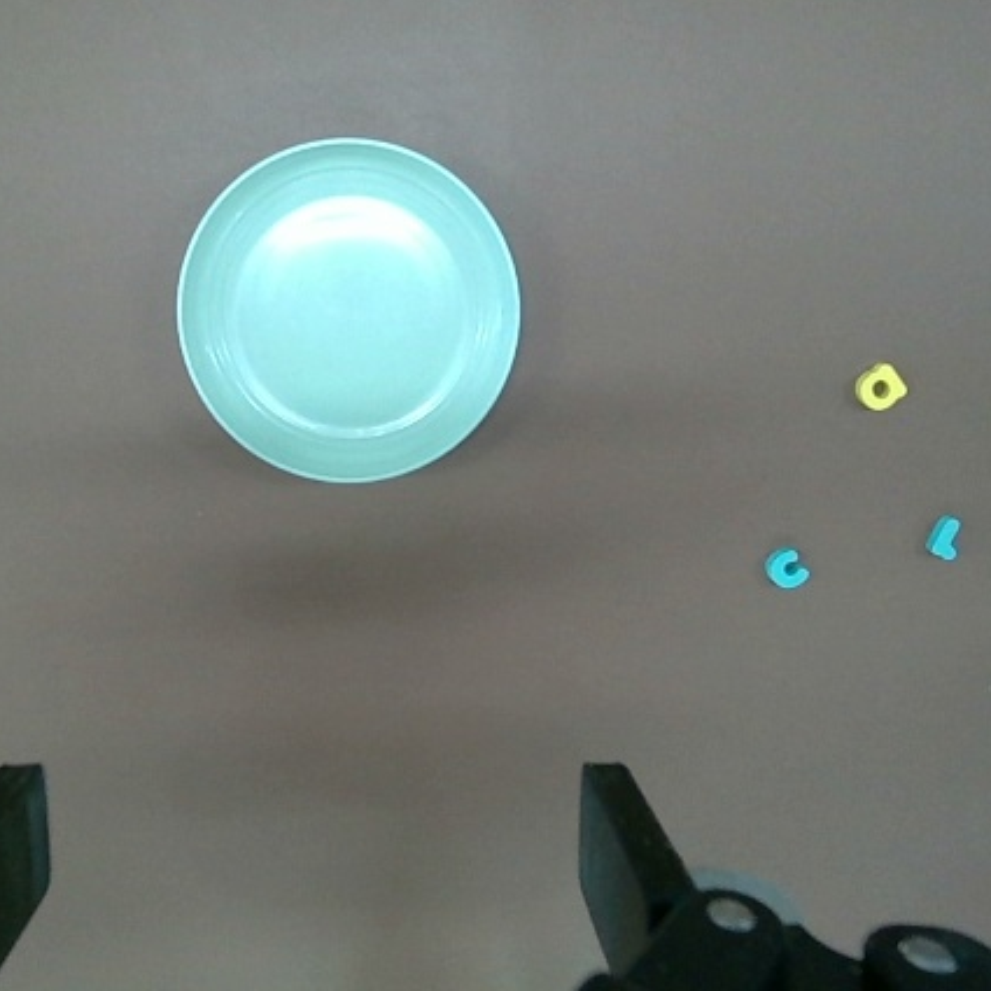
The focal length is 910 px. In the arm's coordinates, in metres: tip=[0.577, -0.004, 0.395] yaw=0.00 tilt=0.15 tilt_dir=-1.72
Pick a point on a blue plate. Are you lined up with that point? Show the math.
Blue plate: pixel (348, 278)
Going straight down, the gripper lands at: (370, 390)
Offset right in the image ≈ -0.012 m
Offset up in the image ≈ 0.067 m
Image right, in the arm's axes = (cos(yaw), sin(yaw)) = (cos(0.00), sin(0.00)) = (1.000, 0.000)
Image up, in the arm's axes = (-sin(yaw), cos(yaw)) = (0.000, 1.000)
Move = offset right × image right + offset up × image up = -0.012 × (1.000, 0.000) + 0.067 × (0.000, 1.000) = (-0.012, 0.067) m
New position = tip + move = (0.577, -0.004) + (-0.012, 0.067) = (0.565, 0.063) m
Length of the move = √((-0.012)² + 0.067²) = 0.068 m
Lined up (within 0.02 m)? 0.068 ≥ 0.02, so no
